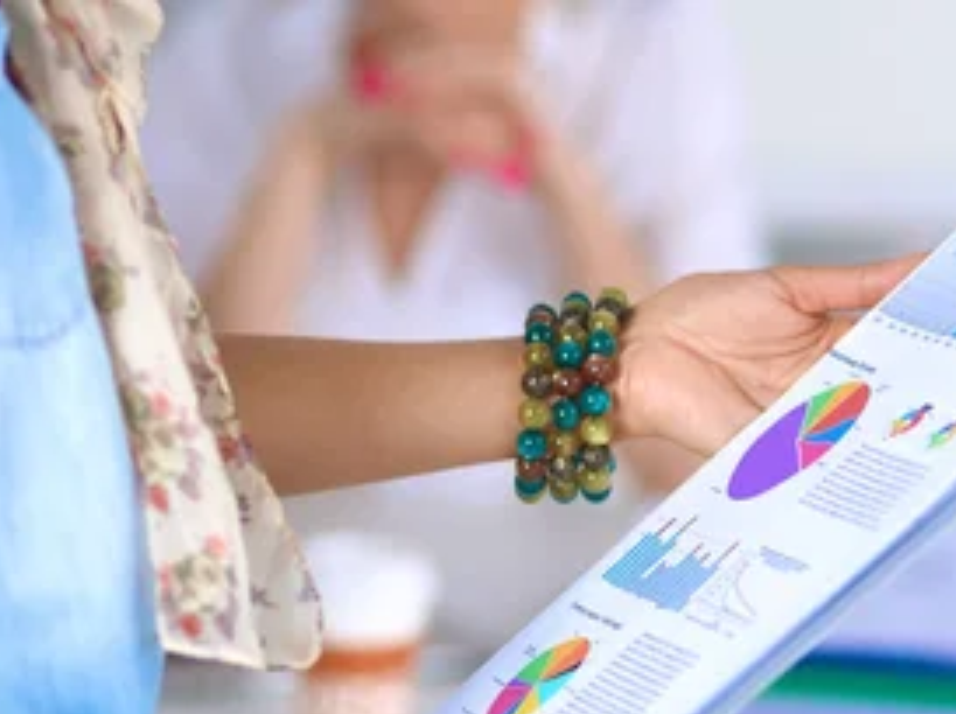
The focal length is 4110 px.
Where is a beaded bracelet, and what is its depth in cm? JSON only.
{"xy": [569, 397], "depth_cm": 149.3}
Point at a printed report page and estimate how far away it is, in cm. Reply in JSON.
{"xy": [793, 505], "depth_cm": 136.2}
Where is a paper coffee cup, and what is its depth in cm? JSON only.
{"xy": [369, 642], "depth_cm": 177.6}
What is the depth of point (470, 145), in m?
2.591
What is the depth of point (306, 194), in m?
2.591
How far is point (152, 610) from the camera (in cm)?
130.6
